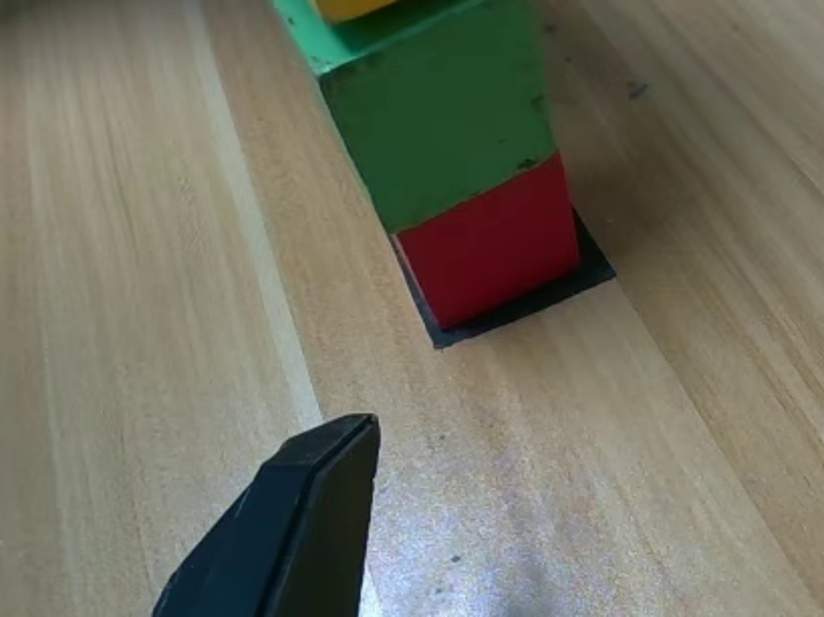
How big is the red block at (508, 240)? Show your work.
True size ~ 4.0 cm
Endpoints: (417, 285), (570, 210)
Size in pixels = sqrt((570 - 417)**2 + (285 - 210)**2) = 170 px
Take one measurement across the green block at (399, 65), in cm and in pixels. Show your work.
True size ~ 3.9 cm
Endpoints: (327, 102), (527, 2)
Size in pixels = sqrt((527 - 327)**2 + (102 - 2)**2) = 224 px
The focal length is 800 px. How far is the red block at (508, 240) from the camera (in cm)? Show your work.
Depth = focal length * true size / size in pixels = 800 * 4.0 / 170 = 18.8 cm
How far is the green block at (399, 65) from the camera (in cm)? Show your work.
Depth = focal length * true size / size in pixels = 800 * 3.9 / 224 = 13.9 cm
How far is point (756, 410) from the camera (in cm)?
17.4
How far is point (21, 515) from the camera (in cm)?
19.2
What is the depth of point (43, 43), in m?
0.300
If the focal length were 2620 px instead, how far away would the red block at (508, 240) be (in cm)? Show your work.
Depth = focal length * true size / size in pixels = 2620 * 4.0 / 170 = 61.6 cm
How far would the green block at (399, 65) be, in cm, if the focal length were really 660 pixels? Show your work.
Depth = focal length * true size / size in pixels = 660 * 3.9 / 224 = 11.5 cm
